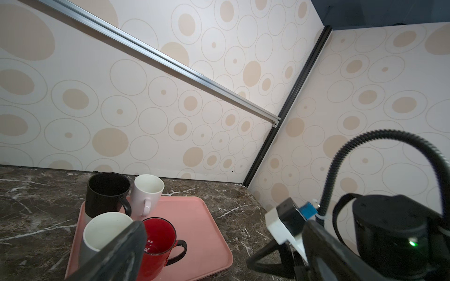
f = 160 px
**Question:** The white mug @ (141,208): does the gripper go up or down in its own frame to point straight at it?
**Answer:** Move down.

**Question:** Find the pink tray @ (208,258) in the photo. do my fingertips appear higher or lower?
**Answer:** In the photo, the fingertips appear higher than the pink tray @ (208,258).

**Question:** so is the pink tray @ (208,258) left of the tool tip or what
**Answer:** Yes

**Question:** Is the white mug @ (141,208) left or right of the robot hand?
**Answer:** Left, that's it.

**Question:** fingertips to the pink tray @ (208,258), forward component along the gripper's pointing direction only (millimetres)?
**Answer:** 194 mm.

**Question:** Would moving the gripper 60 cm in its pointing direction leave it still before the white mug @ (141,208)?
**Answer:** No

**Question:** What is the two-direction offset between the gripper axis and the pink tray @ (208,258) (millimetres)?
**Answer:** Go 40 mm left and 392 mm down.

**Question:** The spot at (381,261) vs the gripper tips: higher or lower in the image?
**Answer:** The spot at (381,261) is lower in the image.

